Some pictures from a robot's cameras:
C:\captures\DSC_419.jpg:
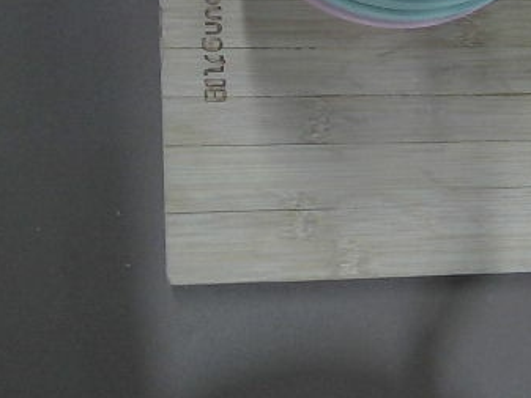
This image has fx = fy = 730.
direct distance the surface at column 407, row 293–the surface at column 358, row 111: 9.5 cm
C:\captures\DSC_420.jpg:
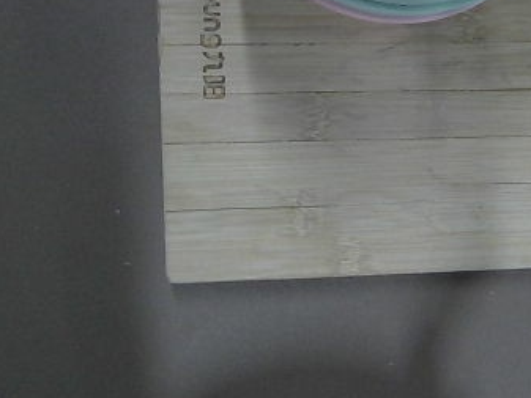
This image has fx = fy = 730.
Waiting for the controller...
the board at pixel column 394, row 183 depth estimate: 33.6 cm
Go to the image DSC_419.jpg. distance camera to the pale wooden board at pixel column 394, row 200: 33.9 cm
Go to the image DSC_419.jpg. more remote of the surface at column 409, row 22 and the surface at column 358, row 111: the surface at column 358, row 111
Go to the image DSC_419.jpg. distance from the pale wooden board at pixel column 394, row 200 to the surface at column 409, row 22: 10.1 cm
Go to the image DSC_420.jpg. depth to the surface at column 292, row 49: 32.9 cm
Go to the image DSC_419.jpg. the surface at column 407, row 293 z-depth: 36.0 cm
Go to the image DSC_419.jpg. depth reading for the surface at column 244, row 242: 34.2 cm
